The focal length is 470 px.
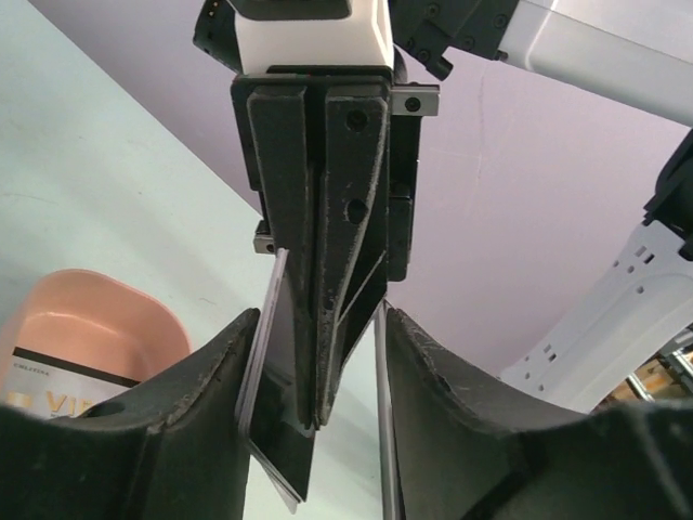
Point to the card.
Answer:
(284, 433)

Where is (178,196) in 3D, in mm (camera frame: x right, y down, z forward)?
(-173, -65, 471)

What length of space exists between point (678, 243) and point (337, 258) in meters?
0.281

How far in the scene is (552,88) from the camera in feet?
1.883

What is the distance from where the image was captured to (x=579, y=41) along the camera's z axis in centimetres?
23.8

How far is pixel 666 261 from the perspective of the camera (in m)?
0.328

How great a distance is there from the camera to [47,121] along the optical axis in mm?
383

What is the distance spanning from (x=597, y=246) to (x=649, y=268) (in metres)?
0.378

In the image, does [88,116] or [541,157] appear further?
[541,157]

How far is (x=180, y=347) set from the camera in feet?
0.975

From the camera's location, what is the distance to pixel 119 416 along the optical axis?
6.5 centimetres

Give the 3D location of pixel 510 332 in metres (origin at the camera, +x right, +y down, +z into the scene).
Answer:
(0.268, 0.118, 0.773)

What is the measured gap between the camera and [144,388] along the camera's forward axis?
84 millimetres

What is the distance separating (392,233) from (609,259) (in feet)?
1.981

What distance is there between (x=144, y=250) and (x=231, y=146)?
0.269m

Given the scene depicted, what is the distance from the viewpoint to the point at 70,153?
383 mm

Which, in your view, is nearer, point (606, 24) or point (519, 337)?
point (606, 24)

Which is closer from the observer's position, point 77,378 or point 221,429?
point 221,429
